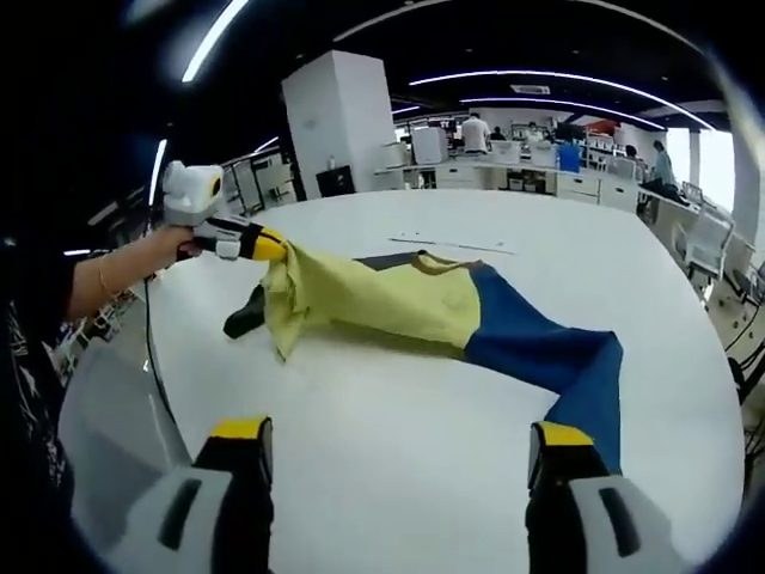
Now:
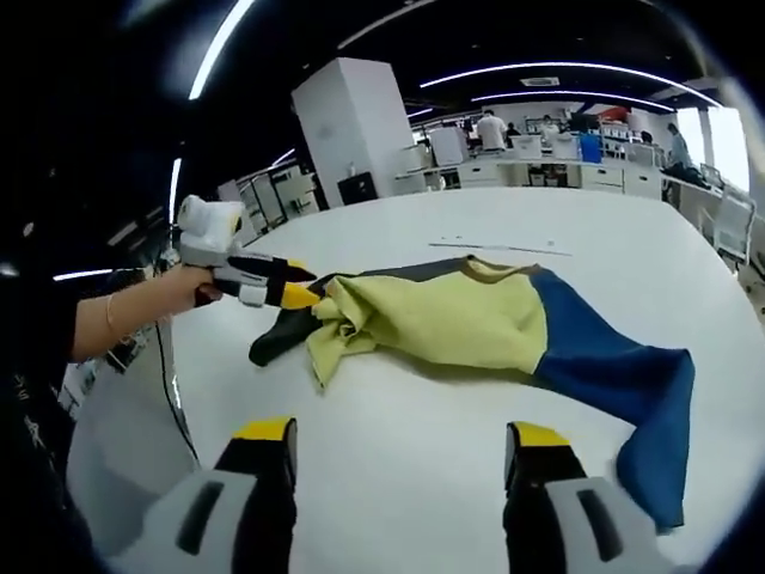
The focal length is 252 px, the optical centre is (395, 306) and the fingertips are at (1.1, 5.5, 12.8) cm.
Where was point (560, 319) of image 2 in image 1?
[492, 307]
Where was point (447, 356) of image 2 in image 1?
[391, 331]
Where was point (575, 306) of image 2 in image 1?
[507, 297]
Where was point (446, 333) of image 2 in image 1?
[392, 312]
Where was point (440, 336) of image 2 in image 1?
[386, 315]
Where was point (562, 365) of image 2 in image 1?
[490, 342]
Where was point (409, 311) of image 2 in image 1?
[358, 292]
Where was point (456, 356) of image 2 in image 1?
[398, 331]
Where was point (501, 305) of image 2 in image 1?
[442, 293]
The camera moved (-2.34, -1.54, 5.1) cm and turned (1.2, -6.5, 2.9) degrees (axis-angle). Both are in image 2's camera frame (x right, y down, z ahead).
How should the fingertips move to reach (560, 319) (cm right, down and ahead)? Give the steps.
Match in image 1: (492, 307)
Lens distortion: too large to triangulate
Estimated depth ≈ 24.1 cm
Right of the camera ≈ 18.5 cm
Down from the camera ≈ 1.6 cm
Offset = (right, down, depth) − fingertips = (18.5, 1.6, 24.1) − (1.1, 5.5, 12.8) = (17.4, -3.9, 11.3) cm
Between the fingers? no
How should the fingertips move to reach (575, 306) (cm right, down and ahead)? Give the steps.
Match in image 1: (507, 297)
Lens distortion: too large to triangulate
Estimated depth ≈ 24.9 cm
Right of the camera ≈ 21.8 cm
Down from the camera ≈ 0.1 cm
Offset = (right, down, depth) − fingertips = (21.8, 0.1, 24.9) − (1.1, 5.5, 12.8) = (20.7, -5.4, 12.1) cm
Between the fingers? no
